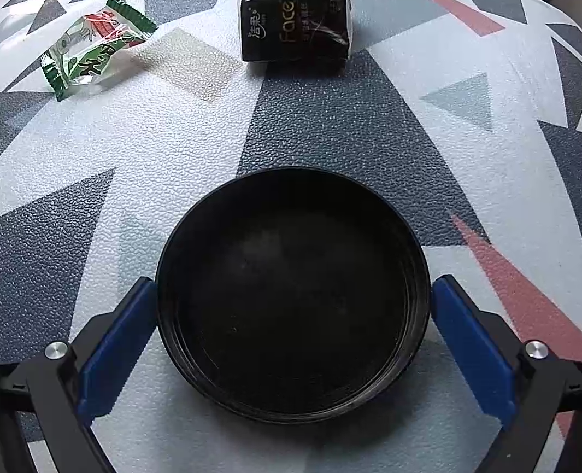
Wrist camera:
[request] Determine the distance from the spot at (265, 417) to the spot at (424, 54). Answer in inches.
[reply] 8.9 inches
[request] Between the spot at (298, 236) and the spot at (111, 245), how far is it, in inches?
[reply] 3.3 inches
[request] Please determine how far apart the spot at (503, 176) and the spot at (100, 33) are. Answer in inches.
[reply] 10.6 inches
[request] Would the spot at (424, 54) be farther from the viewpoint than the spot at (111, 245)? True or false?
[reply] true
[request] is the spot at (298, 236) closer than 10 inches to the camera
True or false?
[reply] true
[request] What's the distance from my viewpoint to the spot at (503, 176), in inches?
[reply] 5.9 inches
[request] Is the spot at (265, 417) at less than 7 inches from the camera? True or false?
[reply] true
